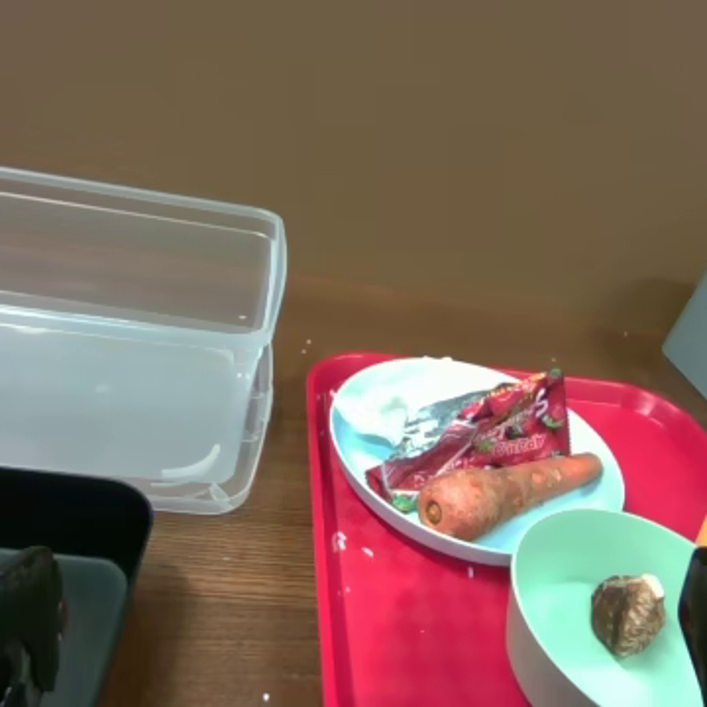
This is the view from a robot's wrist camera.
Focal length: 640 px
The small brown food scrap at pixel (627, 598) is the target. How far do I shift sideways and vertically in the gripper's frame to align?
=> 0.114 m to the right, 0.155 m down
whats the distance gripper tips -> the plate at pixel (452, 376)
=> 0.357 m
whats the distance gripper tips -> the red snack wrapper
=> 0.290 m
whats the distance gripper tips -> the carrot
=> 0.230 m
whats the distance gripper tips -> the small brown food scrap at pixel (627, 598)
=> 0.239 m
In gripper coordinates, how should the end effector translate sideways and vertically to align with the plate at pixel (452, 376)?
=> 0.051 m to the right, 0.138 m down
